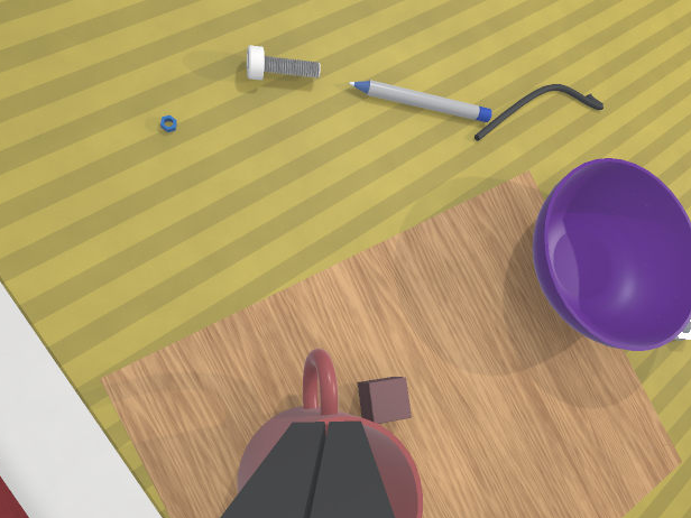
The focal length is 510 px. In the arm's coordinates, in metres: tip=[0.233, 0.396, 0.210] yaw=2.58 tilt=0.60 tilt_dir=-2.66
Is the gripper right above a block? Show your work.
Block: pixel (385, 399)
Going straight down, the gripper lands at: (238, 391)
Offset right in the picture ≈ 0.092 m
Offset up in the picture ≈ -0.008 m
Picture right, in the arm's axes = (cos(yaw), sin(yaw)) = (cos(2.58), sin(2.58)) = (-0.846, 0.533)
Picture up, in the arm's axes = (-sin(yaw), cos(yaw)) = (-0.533, -0.846)
Move = offset right × picture right + offset up × picture up = 0.092 × (-0.846, 0.533) + (-0.008) × (-0.533, -0.846) = (-0.074, 0.056) m
New position = tip + move = (0.233, 0.396) + (-0.074, 0.056) = (0.159, 0.452) m
Distance to move = √((-0.074)² + 0.056²) = 0.093 m
Lined up (within 0.02 m)? 0.093 ≥ 0.02, so no
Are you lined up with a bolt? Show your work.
Bolt: pixel (277, 65)
Going straight down, the gripper lands at: (238, 391)
Offset right in the picture ≈ 0.019 m
Offset up in the picture ≈ 0.232 m
Picture right, in the arm's axes = (cos(yaw), sin(yaw)) = (cos(2.58), sin(2.58)) = (-0.846, 0.533)
Picture up, in the arm's axes = (-sin(yaw), cos(yaw)) = (-0.533, -0.846)
Move = offset right × picture right + offset up × picture up = 0.019 × (-0.846, 0.533) + 0.232 × (-0.533, -0.846) = (-0.140, -0.186) m
New position = tip + move = (0.233, 0.396) + (-0.140, -0.186) = (0.093, 0.210) m
Distance to move = √((-0.140)² + (-0.186)²) = 0.233 m
Lined up (within 0.02 m)? 0.233 ≥ 0.02, so no
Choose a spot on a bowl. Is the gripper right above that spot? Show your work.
Bowl: pixel (618, 256)
Going straight down, the gripper lands at: (238, 391)
Offset right in the picture ≈ 0.324 m
Offset up in the picture ≈ 0.106 m
Picture right, in the arm's axes = (cos(yaw), sin(yaw)) = (cos(2.58), sin(2.58)) = (-0.846, 0.533)
Picture up, in the arm's axes = (-sin(yaw), cos(yaw)) = (-0.533, -0.846)
Move = offset right × picture right + offset up × picture up = 0.324 × (-0.846, 0.533) + 0.106 × (-0.533, -0.846) = (-0.331, 0.083) m
New position = tip + move = (0.233, 0.396) + (-0.331, 0.083) = (-0.098, 0.479) m
Distance to move = √((-0.331)² + 0.083²) = 0.341 m
Lined up (within 0.02 m)? 0.341 ≥ 0.02, so no
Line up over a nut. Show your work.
Nut: pixel (168, 119)
Going straight down, the gripper lands at: (238, 391)
Offset right in the picture ≈ -0.052 m
Offset up in the picture ≈ 0.184 m
Picture right, in the arm's axes = (cos(yaw), sin(yaw)) = (cos(2.58), sin(2.58)) = (-0.846, 0.533)
Picture up, in the arm's axes = (-sin(yaw), cos(yaw)) = (-0.533, -0.846)
Move = offset right × picture right + offset up × picture up = -0.052 × (-0.846, 0.533) + 0.184 × (-0.533, -0.846) = (-0.054, -0.183) m
New position = tip + move = (0.233, 0.396) + (-0.054, -0.183) = (0.179, 0.213) m
Distance to move = √((-0.054)² + (-0.183)²) = 0.191 m
Lined up already (within 0.02 m)? 0.191 ≥ 0.02, so no
